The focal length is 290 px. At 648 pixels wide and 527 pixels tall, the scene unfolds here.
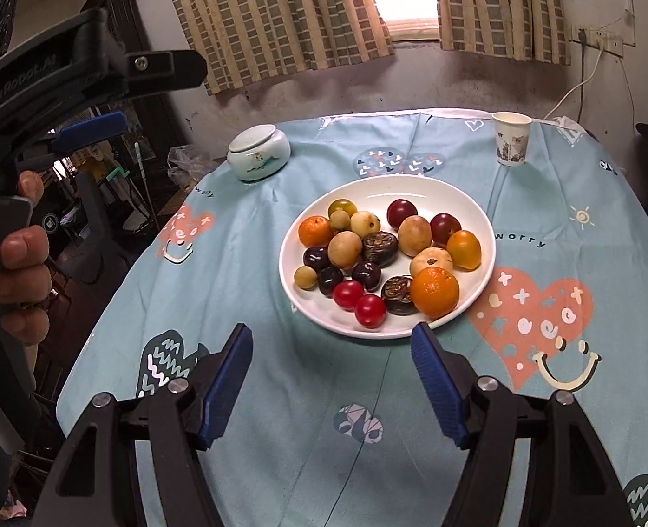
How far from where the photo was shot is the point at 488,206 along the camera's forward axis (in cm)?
34.6

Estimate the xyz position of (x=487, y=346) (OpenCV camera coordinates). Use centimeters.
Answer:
(15.6, 8.1, 23.3)

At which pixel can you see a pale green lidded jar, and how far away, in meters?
(258, 152), 0.516 meters

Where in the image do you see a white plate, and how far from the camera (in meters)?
[407,190], 0.383 meters

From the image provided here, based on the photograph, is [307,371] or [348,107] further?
[348,107]

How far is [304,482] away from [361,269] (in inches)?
8.73

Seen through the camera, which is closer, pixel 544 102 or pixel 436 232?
pixel 436 232

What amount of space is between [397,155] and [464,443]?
50.3 cm

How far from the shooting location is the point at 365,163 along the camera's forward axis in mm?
494

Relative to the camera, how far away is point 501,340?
9.10 inches

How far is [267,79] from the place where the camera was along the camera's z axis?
1.083 metres

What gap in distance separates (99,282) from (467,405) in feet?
7.214

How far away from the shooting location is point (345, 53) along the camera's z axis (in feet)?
2.655

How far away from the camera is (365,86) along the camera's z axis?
0.982 meters

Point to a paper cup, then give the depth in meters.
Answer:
[513,138], 0.350 meters

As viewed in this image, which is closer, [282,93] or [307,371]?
[307,371]

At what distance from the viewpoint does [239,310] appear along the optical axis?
34.9 centimetres

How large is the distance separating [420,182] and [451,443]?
32.7cm

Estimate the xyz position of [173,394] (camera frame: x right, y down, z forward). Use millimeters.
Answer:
(-46, 39, 71)

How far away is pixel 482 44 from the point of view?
59.3cm
